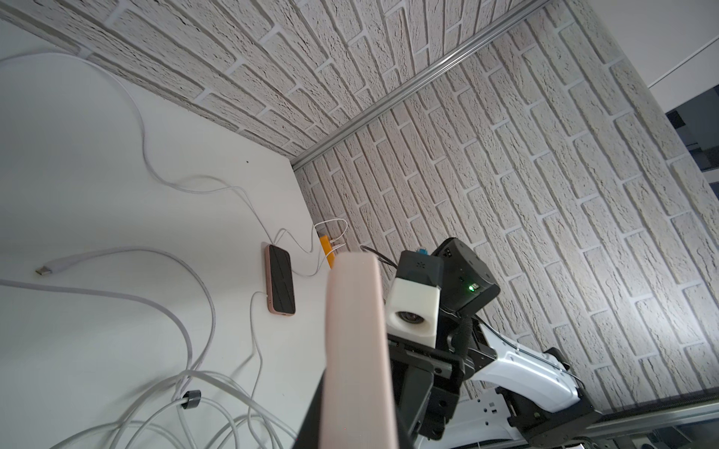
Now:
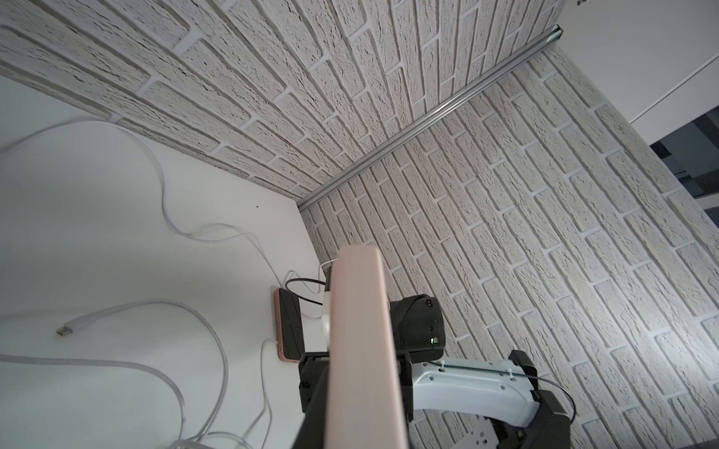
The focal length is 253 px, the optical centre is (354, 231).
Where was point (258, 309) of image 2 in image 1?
[248, 263]
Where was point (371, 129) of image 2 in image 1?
[368, 81]
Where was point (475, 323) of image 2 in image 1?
hidden
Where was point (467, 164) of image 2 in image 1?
[468, 124]
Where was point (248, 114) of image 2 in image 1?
[232, 56]
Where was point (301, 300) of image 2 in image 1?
[292, 257]
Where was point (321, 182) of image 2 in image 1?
[316, 139]
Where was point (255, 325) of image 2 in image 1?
[245, 278]
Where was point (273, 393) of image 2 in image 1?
[262, 340]
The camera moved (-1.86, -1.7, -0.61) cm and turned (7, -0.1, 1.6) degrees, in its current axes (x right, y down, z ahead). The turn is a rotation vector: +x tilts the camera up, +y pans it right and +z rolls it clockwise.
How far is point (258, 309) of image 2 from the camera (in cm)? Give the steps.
Same point in image 1: (248, 263)
Lens distortion: small
Without the rotation = (248, 263) rotated by (-7, 0.1, -1.6) degrees = (247, 298)
Parallax in x = 247 - 258 = -11 px
Pixels from centre = 247 - 354 = -107 px
Depth = (focal length * move right - pixels from centre * move ahead) / parallax = (253 * (-1.86) - (-107) * (-0.61)) / (-11) = (-470.58 - 65.27) / (-11) = -535.85 / (-11) = 48.7 cm
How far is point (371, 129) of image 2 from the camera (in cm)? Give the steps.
Same point in image 1: (368, 81)
Lens distortion: small, but non-square pixels can throw off triangulation
Estimated depth: about 72.5 cm
